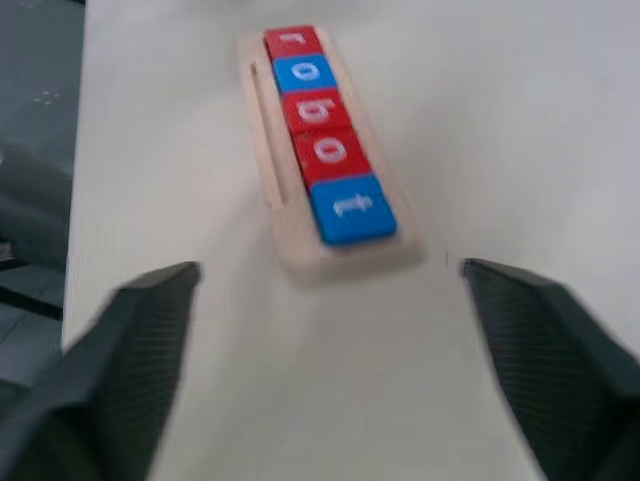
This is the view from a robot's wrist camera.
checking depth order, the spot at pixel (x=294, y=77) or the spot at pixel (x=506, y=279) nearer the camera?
the spot at pixel (x=506, y=279)
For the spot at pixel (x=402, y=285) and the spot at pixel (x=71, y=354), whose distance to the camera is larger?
the spot at pixel (x=402, y=285)
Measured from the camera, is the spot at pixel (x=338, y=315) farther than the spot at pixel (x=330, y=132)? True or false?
false
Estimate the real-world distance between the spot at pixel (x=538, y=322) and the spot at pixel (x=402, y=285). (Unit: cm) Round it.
10cm
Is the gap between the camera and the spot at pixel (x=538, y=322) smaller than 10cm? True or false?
true
